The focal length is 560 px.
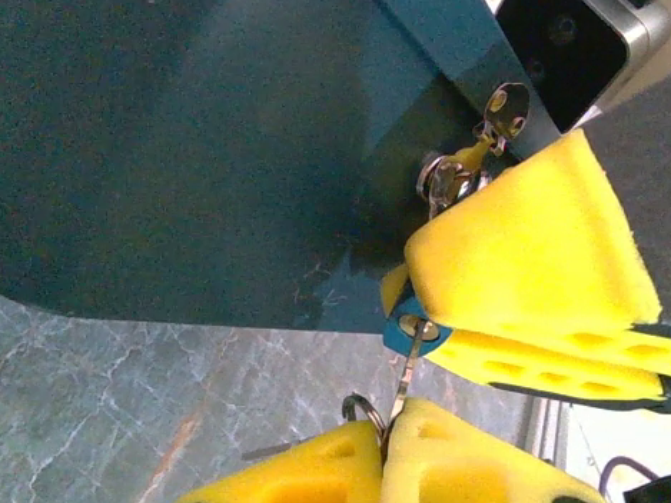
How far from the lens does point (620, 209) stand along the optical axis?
0.091 meters

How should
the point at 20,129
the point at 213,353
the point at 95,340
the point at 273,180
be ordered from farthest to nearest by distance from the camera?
the point at 213,353, the point at 95,340, the point at 273,180, the point at 20,129

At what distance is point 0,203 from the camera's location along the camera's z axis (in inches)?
2.94

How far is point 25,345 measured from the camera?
0.154 metres

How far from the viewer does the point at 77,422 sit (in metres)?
0.160

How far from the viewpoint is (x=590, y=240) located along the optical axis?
0.089 metres

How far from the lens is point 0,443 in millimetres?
142

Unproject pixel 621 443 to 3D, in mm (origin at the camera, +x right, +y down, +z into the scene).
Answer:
(361, 243, 690)

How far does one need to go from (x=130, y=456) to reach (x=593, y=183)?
14.7cm

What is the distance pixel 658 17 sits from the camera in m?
0.143

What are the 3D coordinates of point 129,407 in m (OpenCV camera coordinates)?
(-0.061, 0.047, 0.174)

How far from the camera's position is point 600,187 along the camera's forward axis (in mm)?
92

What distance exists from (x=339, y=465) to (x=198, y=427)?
0.131m

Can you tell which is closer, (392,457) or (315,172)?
(392,457)

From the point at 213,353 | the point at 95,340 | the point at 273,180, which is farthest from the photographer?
the point at 213,353

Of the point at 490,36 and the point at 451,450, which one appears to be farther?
the point at 490,36

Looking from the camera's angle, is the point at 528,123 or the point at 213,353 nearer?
the point at 528,123

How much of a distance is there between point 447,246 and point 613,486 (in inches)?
20.59

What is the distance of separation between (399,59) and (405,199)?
35 millimetres

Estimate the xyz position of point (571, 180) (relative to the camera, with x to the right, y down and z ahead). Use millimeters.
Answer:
(40, -12, 92)

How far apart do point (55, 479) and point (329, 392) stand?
135 mm

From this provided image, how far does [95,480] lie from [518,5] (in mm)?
180

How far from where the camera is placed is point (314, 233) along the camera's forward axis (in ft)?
0.355
